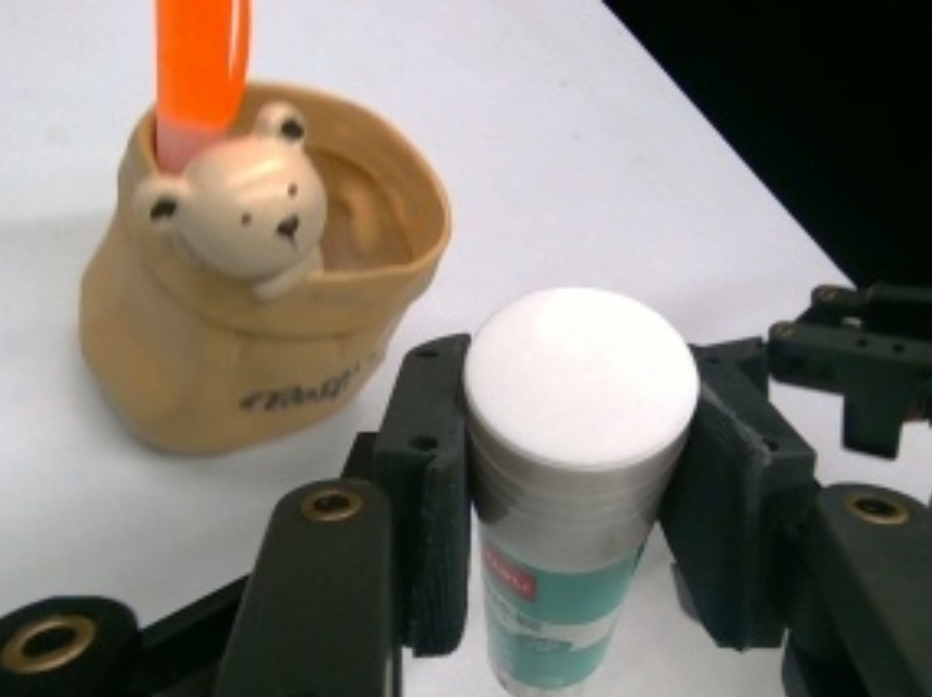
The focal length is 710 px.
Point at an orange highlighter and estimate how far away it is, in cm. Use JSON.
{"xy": [210, 93], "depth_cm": 14.0}
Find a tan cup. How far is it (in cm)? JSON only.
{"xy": [220, 368], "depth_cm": 16.8}
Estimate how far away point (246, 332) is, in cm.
16.0
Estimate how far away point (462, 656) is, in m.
0.208
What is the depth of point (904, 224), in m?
0.823
